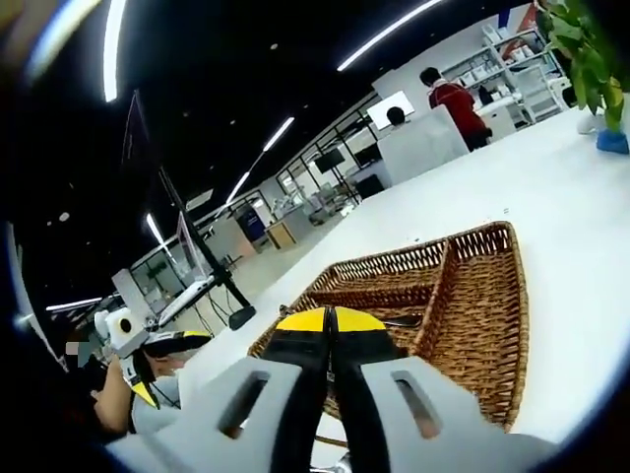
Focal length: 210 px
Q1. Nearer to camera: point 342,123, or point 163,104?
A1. Point 163,104.

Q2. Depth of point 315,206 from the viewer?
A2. ~5.25 m.

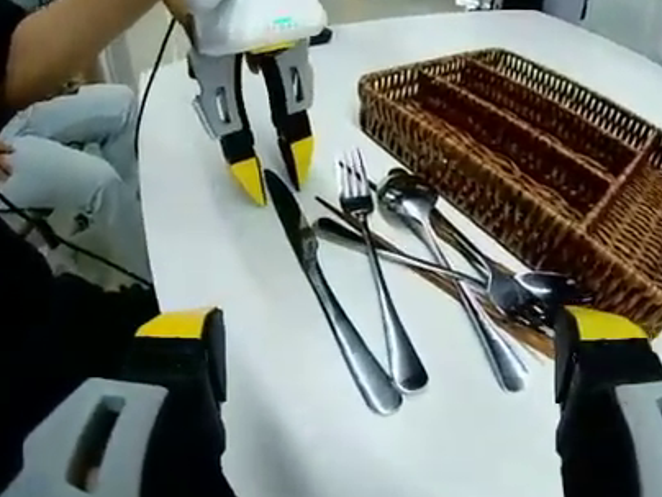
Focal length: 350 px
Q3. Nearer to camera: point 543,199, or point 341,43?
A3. Point 543,199.

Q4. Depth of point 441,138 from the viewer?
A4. ~0.25 m.

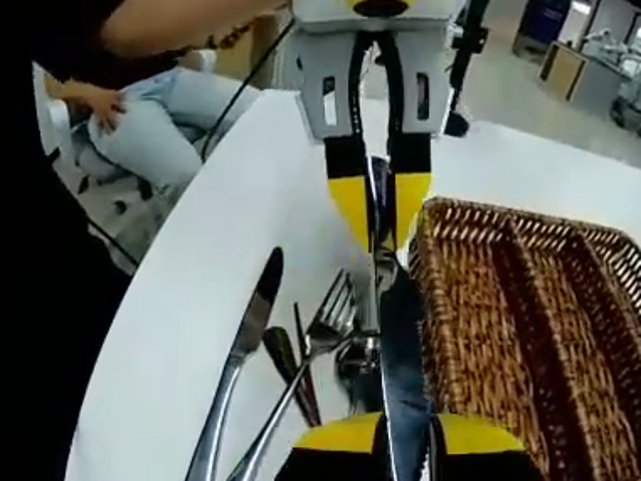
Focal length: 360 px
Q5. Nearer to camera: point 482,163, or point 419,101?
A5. Point 419,101.

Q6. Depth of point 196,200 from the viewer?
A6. ~0.33 m.

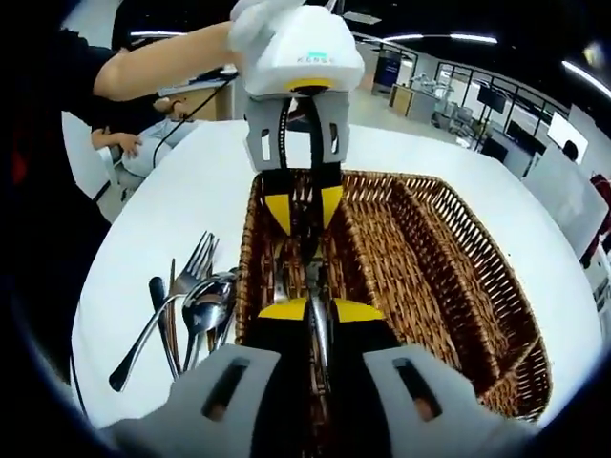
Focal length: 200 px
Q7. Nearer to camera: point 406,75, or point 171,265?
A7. Point 171,265.

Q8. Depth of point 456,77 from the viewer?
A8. ~3.47 m.

